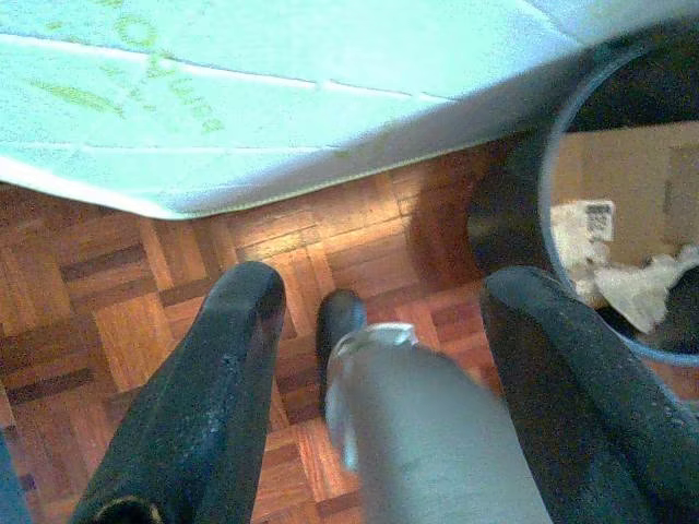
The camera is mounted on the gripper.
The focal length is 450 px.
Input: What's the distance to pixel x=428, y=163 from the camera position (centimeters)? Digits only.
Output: 62.3
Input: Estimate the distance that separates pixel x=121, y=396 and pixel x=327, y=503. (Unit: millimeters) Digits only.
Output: 335
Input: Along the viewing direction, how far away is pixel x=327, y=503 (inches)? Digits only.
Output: 25.7
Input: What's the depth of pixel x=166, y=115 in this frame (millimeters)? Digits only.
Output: 221
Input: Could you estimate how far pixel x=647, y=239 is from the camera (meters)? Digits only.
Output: 0.450
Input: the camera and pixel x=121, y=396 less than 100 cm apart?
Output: Yes
